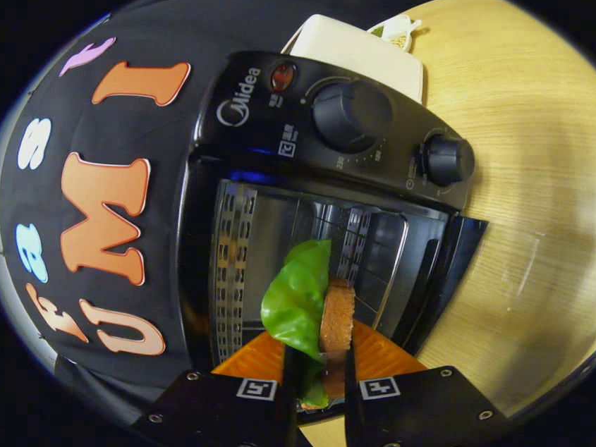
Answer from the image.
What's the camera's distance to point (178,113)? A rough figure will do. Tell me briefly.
It's about 0.43 metres away.
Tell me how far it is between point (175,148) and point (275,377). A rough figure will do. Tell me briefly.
It's about 0.54 metres.
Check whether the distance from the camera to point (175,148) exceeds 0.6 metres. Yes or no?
no
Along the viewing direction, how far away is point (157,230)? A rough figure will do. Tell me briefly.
Close to 0.49 metres.
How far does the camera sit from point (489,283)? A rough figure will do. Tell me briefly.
The depth is 0.13 metres.
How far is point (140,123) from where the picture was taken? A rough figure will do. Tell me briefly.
Roughly 0.41 metres.
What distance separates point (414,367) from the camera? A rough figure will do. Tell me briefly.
Point (414,367) sits about 0.07 metres away.
